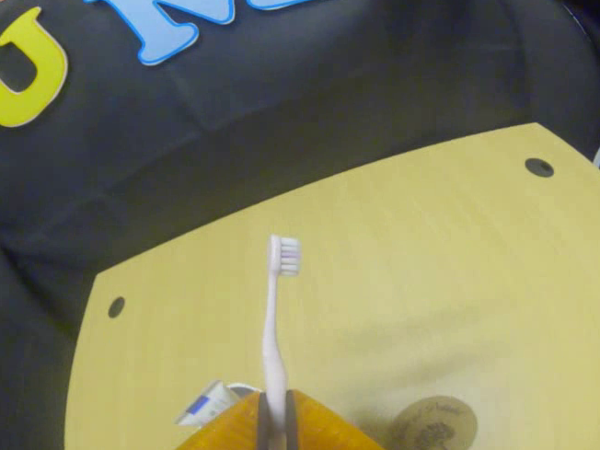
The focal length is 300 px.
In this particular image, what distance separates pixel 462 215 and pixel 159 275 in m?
0.572

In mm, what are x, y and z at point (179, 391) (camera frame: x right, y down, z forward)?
(-169, 263, 330)

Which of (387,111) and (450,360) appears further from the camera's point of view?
(387,111)

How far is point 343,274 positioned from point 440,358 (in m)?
0.185

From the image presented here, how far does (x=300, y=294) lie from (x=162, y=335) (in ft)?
0.826

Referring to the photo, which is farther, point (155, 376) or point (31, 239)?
point (31, 239)

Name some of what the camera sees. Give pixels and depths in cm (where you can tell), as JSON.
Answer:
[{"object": "toothbrush", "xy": [274, 371], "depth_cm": 13.3}, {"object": "toothpaste tube", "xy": [206, 404]}, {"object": "coaster", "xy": [432, 428], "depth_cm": 21.0}]

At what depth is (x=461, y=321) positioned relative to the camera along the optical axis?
28.9 centimetres

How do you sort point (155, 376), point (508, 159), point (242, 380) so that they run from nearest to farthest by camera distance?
point (242, 380), point (155, 376), point (508, 159)

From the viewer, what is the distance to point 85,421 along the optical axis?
320 millimetres

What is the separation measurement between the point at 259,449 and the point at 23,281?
93.1cm

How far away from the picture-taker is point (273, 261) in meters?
0.147

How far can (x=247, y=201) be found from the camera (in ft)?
1.995

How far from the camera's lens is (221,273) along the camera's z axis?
0.492 meters

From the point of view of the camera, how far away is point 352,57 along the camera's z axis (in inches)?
16.01

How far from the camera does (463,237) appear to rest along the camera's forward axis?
0.370 m

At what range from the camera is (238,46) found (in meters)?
0.390

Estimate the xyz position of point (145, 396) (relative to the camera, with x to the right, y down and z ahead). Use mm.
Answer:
(-237, 291, 336)
